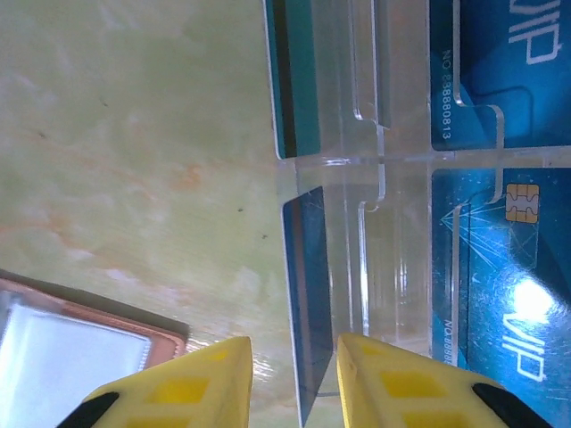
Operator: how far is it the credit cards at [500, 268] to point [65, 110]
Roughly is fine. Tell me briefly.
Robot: It comes to 7 inches.
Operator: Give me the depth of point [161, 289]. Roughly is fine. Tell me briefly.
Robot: It's roughly 7 inches from the lens.
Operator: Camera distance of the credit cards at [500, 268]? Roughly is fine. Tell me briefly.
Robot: It's roughly 4 inches from the lens.
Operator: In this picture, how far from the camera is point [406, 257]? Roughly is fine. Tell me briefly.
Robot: Somewhere near 6 inches.
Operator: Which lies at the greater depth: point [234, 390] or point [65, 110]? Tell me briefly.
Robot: My answer is point [65, 110].
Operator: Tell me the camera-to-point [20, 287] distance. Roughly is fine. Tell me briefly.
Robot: Roughly 6 inches.
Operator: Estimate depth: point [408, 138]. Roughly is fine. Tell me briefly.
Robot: Point [408, 138] sits about 6 inches away.
